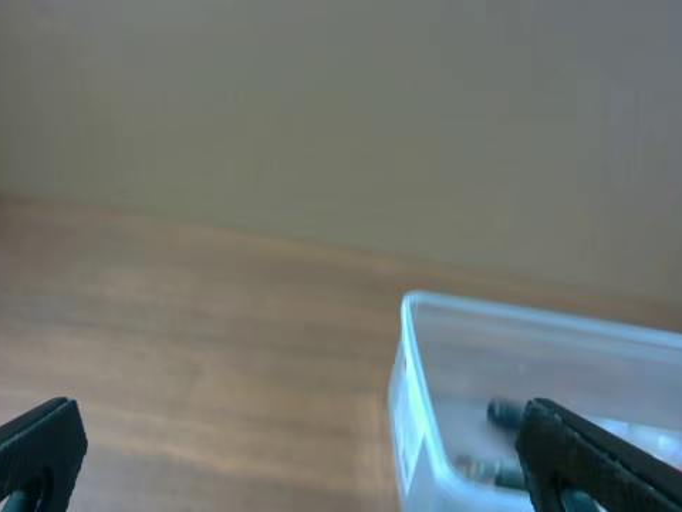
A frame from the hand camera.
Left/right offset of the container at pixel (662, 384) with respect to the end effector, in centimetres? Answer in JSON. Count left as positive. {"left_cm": -31.5}
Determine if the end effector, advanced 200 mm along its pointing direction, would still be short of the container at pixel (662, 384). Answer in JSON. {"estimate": true}
